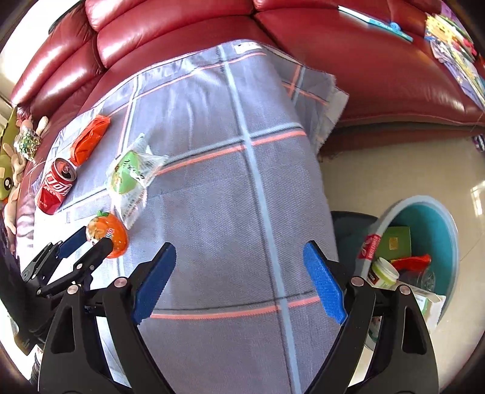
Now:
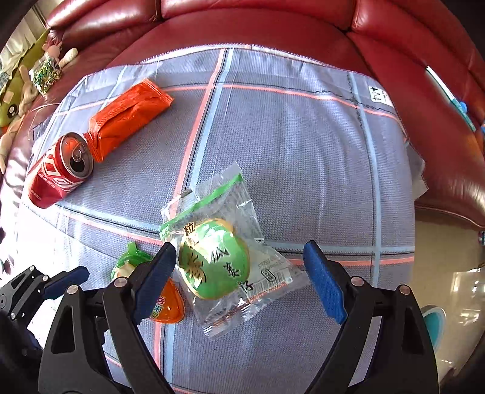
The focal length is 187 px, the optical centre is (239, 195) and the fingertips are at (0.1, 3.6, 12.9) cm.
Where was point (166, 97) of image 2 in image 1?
[107, 119]
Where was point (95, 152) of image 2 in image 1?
[75, 164]
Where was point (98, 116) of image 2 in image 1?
[73, 144]
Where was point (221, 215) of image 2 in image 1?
[129, 150]
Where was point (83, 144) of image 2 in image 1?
[67, 163]
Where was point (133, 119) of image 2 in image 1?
[92, 137]
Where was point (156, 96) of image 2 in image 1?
[102, 120]
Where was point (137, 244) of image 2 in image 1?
[101, 200]
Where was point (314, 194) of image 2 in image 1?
[186, 125]
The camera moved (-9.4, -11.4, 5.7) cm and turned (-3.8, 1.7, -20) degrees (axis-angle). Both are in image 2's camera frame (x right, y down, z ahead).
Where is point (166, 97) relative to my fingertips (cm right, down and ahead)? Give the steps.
In image 1: (107, 119)
Lens distortion: too large to triangulate
Estimated depth ≈ 16.7 cm
Right of the camera ≈ -7.8 cm
Down from the camera ≈ -10.4 cm
From the fingertips = (right, down, depth) - fingertips = (-7.8, -10.4, 16.7) - (0.1, 3.6, 12.9) = (-7.9, -14.0, 3.8) cm
Would closing now pinch that exact spot? no
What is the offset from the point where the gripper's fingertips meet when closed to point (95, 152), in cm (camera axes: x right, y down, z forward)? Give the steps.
In image 1: (75, 164)
Lens distortion: too large to triangulate
Estimated depth ≈ 14.1 cm
Right of the camera ≈ -14.4 cm
Down from the camera ≈ -4.3 cm
From the fingertips = (right, down, depth) - fingertips = (-14.4, -4.3, 14.1) - (0.1, 3.6, 12.9) = (-14.5, -7.9, 1.2) cm
Would closing now pinch that exact spot? no
